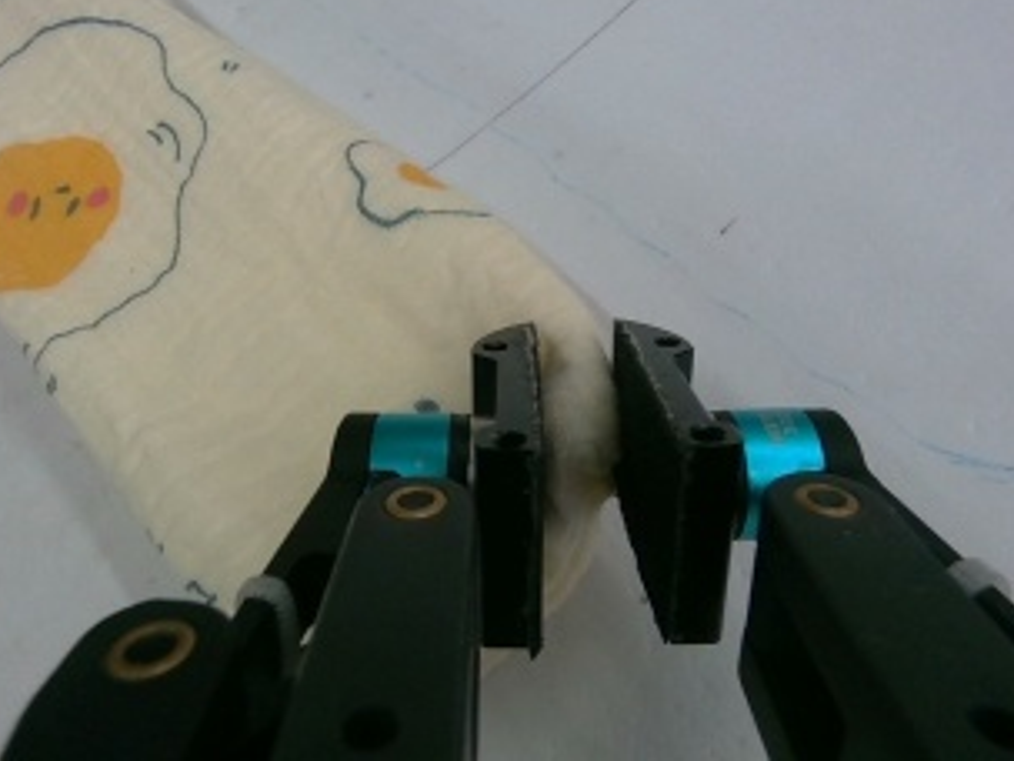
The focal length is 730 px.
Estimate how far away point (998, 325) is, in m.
0.122
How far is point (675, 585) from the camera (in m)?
0.077
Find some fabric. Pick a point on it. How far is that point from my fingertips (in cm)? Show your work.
Where the fingertips would meet: at (556, 402), depth ≈ 11.2 cm
Fabric: at (248, 285), depth ≈ 11.6 cm
Forward = object depth - fingertip depth = 11.6 - 11.2 = 0.4 cm
Right of the fingertips ≈ -4.9 cm
Down from the fingertips ≈ -1.8 cm
Total distance = sqrt(forward^2 + right^2 + down^2) = sqrt(0.4^2 + (-4.9)^2 + (-1.8)^2) = 5.2 cm
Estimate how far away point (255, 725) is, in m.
0.056
